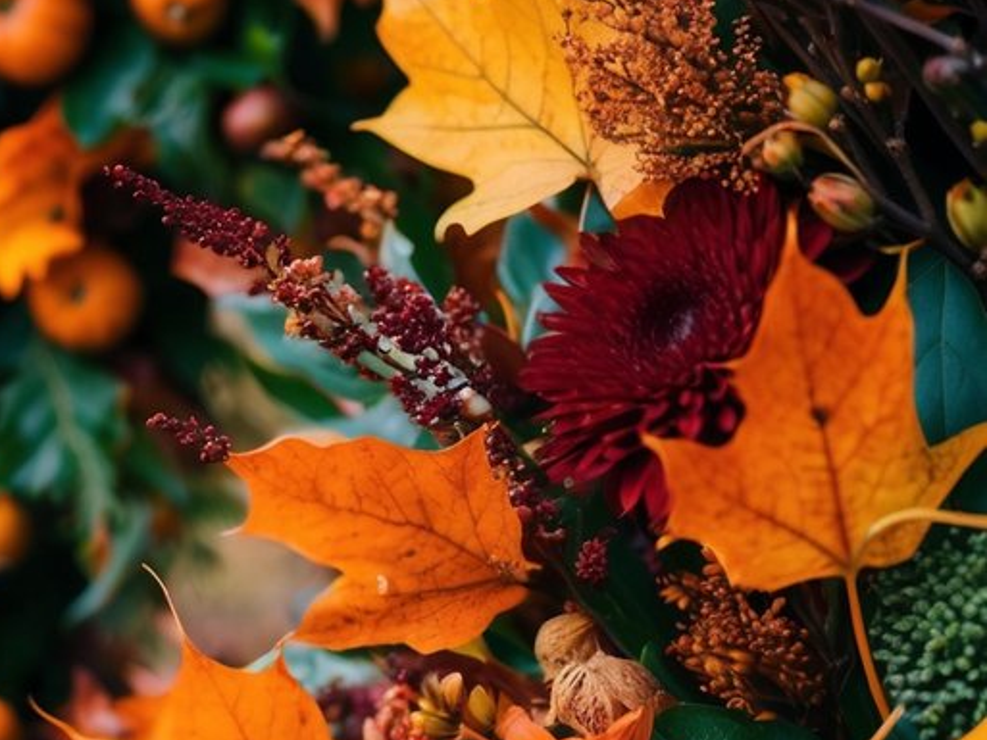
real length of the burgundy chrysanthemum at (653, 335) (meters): 0.090
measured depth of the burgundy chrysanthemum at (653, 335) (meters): 0.588
